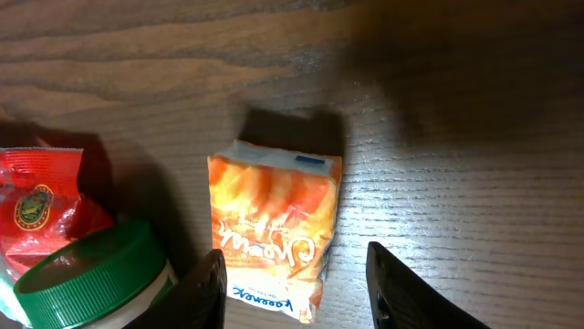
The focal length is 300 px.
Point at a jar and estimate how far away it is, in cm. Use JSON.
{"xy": [98, 282], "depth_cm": 13.7}
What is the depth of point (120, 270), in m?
0.143
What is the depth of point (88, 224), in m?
0.181
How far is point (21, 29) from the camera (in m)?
0.165
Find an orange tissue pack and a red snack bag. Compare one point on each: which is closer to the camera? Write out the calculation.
Orange tissue pack: pixel (272, 184), depth ≈ 11.0 cm
Red snack bag: pixel (49, 216), depth ≈ 17.0 cm
Compare the depths: 11.0 < 17.0
Answer: orange tissue pack
